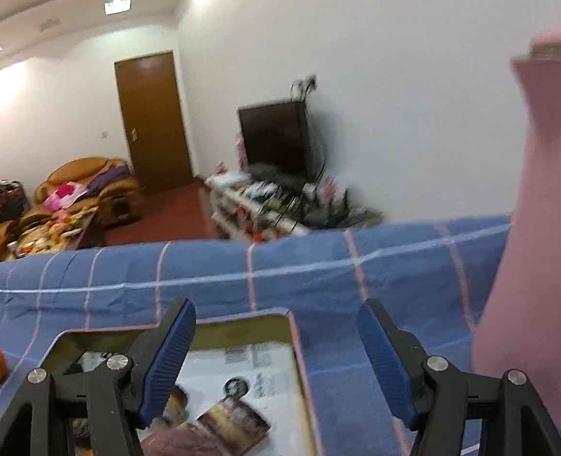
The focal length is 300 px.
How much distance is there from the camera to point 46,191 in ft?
9.490

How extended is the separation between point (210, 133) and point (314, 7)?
2317 mm

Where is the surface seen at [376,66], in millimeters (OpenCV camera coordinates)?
(404, -669, 1059)

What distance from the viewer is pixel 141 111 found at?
370.9 centimetres

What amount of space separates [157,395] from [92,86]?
4.573 metres

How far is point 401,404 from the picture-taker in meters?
0.066

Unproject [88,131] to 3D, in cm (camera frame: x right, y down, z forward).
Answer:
(-268.1, -134.3, 336.8)

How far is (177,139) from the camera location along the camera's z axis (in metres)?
4.112

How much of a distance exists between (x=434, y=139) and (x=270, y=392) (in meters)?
1.054

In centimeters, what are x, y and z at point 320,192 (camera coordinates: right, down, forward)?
(19.0, -16.8, 138.9)

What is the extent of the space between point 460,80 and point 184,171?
4.106m

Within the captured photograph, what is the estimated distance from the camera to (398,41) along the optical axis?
2.993 ft

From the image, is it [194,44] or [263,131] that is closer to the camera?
[263,131]

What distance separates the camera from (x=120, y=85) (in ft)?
11.275

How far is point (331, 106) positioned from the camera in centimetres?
139.4

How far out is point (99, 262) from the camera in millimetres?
280

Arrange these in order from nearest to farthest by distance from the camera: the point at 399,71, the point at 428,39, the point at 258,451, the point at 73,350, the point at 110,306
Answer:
the point at 258,451 < the point at 73,350 < the point at 110,306 < the point at 428,39 < the point at 399,71

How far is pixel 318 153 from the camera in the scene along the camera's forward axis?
1587mm

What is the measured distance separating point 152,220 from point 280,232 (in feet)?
7.172

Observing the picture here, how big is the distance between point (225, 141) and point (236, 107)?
567 millimetres

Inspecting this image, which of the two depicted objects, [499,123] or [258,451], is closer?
[258,451]

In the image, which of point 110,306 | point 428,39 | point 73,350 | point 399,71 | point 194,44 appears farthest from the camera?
point 194,44
